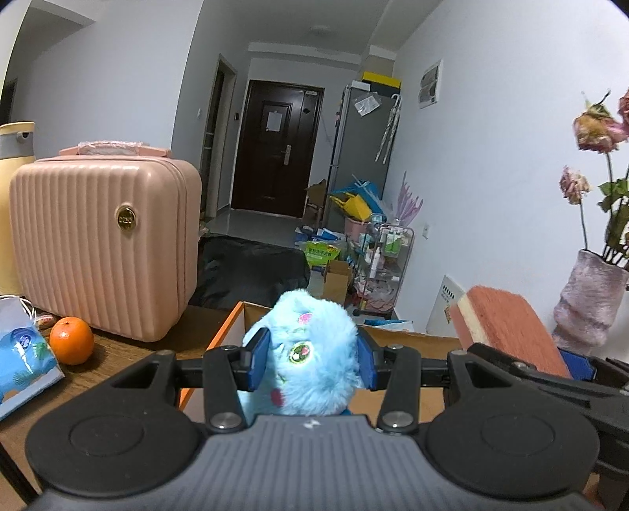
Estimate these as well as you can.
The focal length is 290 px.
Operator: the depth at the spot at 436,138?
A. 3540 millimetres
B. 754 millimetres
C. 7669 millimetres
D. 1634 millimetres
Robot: D. 1634 millimetres
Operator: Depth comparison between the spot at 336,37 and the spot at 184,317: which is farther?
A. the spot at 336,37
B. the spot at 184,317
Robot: A. the spot at 336,37
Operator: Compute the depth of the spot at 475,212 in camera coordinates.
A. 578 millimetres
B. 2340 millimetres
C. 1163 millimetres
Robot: C. 1163 millimetres
